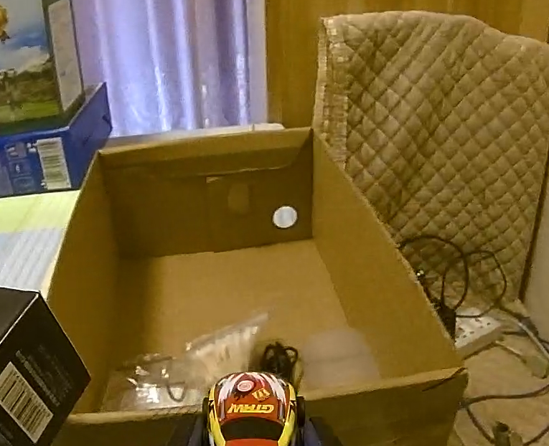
How far off is point (167, 100) from whoever took this picture? About 165.7 centimeters
Distance, point (301, 89) to point (251, 419)? About 77.8 centimeters
Please compute the straight-line distance between point (507, 163) and point (167, 100). About 111.5 centimeters
Range to point (234, 39)? About 157.1 centimeters
Camera-wise, point (301, 89) or point (118, 17), which is closer? Point (301, 89)
Am I right that point (349, 302) is closer to the camera than point (251, 419), or not? No
